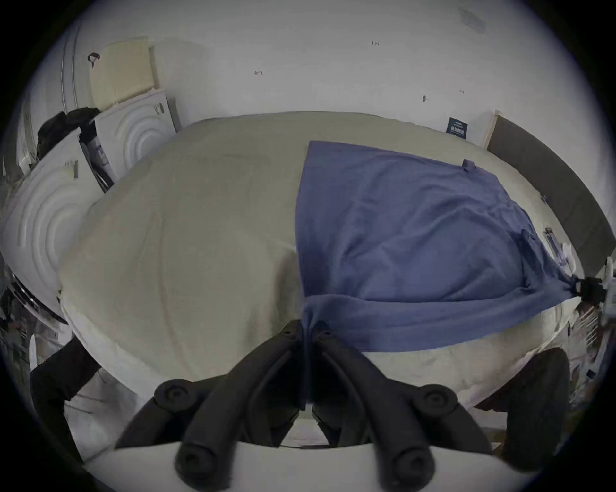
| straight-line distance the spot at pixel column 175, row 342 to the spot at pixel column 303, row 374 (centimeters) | 15.2 |
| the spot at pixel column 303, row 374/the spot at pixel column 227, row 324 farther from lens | spot at pixel column 227, row 324 |
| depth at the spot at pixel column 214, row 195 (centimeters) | 28.5 |
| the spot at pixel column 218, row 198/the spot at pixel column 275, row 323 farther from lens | spot at pixel column 218, row 198 |
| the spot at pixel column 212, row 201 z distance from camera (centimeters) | 27.4 |
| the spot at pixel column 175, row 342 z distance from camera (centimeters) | 14.1 |
